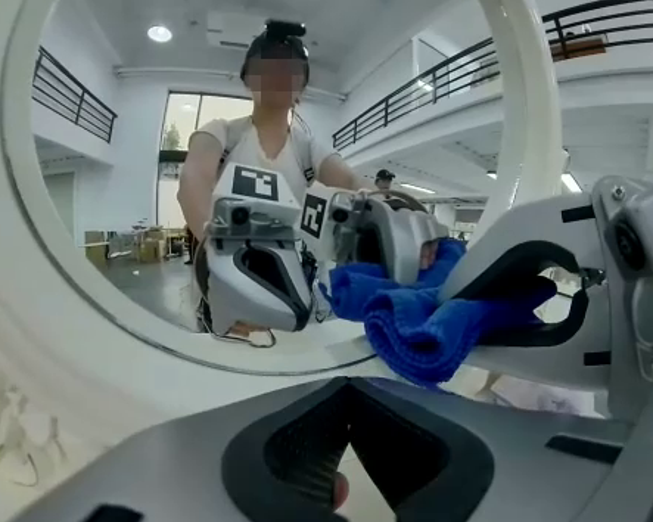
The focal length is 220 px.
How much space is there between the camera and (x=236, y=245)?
206 millimetres

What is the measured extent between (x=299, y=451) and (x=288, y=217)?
0.217m

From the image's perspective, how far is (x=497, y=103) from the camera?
173.0 cm

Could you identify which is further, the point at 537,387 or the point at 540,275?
the point at 537,387

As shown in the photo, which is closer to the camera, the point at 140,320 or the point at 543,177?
the point at 140,320

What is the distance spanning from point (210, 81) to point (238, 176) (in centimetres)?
699.1

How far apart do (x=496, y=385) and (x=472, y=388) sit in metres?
0.031

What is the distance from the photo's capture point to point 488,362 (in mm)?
98

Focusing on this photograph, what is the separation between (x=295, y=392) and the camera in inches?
3.24

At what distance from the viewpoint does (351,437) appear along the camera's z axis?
3.66 inches

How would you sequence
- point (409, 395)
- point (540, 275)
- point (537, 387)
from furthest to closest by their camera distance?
point (537, 387) > point (540, 275) > point (409, 395)

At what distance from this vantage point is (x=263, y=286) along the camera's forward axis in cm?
17.8

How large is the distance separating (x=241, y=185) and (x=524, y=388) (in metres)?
0.379

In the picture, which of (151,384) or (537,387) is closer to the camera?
(151,384)

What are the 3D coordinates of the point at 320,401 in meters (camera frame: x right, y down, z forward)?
(-0.003, 0.053, 0.075)

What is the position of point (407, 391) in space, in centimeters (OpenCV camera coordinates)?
(3.4, 5.7, 8.3)

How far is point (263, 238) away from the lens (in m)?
0.226

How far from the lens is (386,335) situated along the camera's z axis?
0.363ft

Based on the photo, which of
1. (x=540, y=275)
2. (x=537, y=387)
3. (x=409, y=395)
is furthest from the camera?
(x=537, y=387)

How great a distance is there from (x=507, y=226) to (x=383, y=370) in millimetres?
125

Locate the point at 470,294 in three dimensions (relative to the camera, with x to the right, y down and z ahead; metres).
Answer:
(0.083, 0.019, 0.112)

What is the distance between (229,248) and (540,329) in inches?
9.28

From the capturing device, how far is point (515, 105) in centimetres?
18.4
